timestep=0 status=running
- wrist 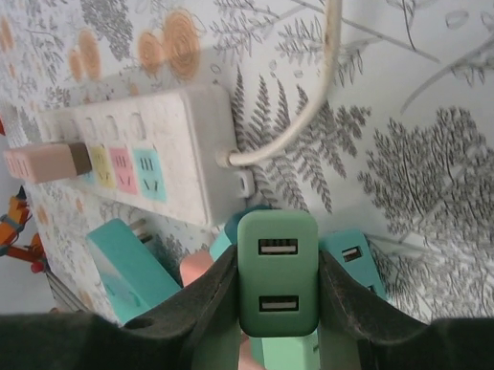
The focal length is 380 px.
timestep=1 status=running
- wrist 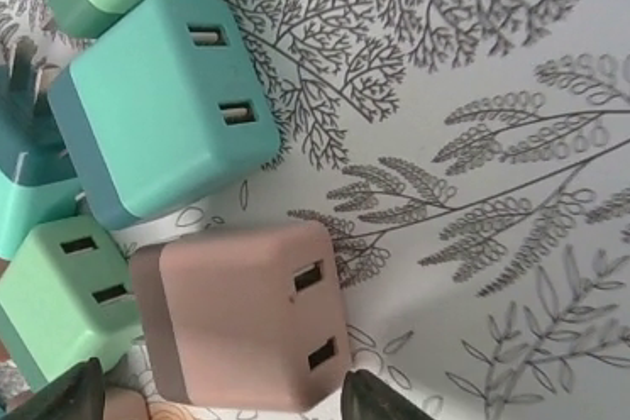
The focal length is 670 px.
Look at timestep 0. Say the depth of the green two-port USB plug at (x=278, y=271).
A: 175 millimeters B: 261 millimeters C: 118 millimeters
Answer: C
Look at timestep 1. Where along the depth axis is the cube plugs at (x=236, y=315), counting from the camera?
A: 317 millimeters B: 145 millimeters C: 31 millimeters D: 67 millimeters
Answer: B
